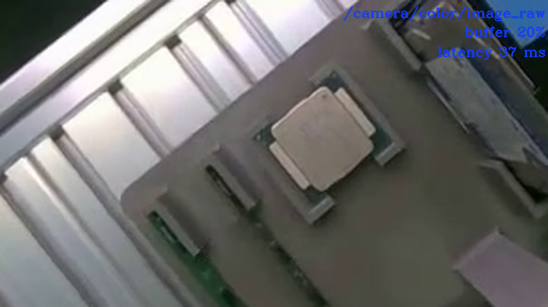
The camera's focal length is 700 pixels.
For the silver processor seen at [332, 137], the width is 1.9 in.
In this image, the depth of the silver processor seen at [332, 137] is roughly 14.2 in.
